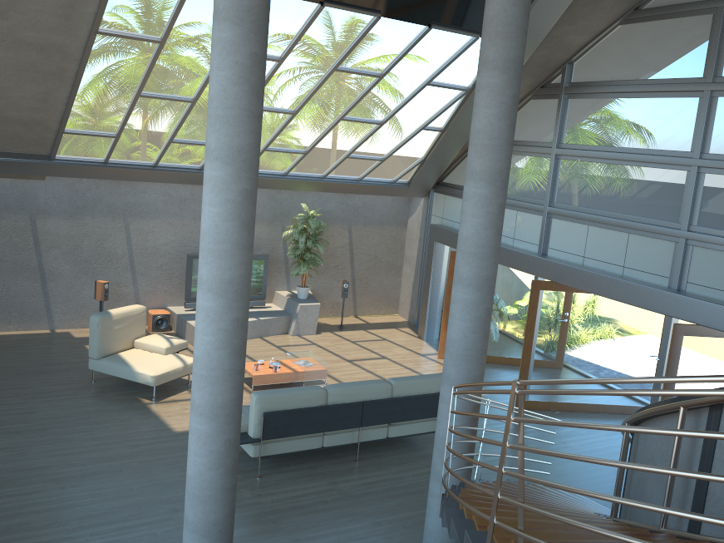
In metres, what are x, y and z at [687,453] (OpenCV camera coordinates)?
(1.81, 1.01, 4.06)

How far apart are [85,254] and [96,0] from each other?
5.93m

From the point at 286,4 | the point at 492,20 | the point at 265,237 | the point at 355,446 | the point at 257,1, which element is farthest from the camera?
the point at 265,237

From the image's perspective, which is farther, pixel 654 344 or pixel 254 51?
pixel 654 344

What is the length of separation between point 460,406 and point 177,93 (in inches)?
236

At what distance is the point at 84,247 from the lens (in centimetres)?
1289

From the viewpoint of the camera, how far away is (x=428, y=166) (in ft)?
44.7

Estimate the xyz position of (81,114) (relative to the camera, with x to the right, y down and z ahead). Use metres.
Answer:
(-3.82, -2.14, 10.13)

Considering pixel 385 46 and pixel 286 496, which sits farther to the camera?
pixel 385 46

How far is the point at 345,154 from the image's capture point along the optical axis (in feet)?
41.8

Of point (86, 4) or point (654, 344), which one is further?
point (654, 344)

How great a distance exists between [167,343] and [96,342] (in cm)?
97

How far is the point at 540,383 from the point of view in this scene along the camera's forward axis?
2792mm

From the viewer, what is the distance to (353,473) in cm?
838

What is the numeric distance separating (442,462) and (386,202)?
961 cm

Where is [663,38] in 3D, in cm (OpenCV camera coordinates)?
(384, -296, 929)

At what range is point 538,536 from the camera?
3.56 meters

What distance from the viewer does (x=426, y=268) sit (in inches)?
568

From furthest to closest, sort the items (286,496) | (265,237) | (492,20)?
(265,237), (286,496), (492,20)

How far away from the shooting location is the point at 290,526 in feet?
23.3

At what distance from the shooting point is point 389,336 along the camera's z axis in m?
14.6

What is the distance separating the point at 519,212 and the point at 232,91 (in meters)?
7.72

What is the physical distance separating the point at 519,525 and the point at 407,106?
908 cm
